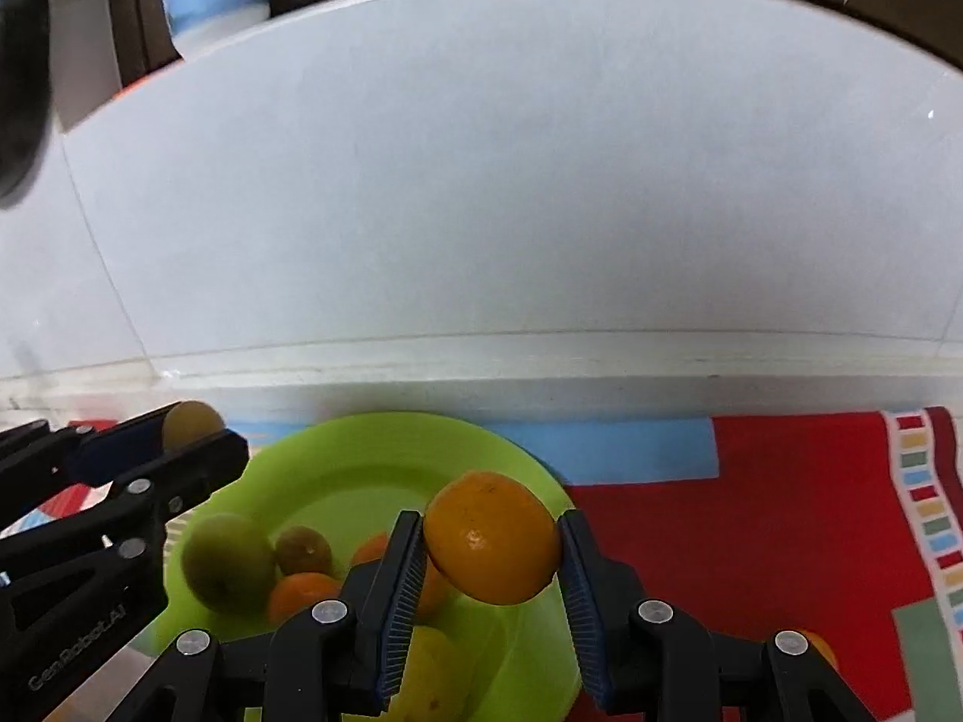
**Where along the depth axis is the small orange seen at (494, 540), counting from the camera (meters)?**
Around 0.094 m.

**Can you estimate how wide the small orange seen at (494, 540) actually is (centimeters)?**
Around 3.2 cm.

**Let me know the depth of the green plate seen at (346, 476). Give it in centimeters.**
Around 25.1 cm.

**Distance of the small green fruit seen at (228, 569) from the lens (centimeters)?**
Around 17.2 cm.

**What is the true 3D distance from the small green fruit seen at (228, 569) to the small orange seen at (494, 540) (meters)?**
Around 0.147 m.

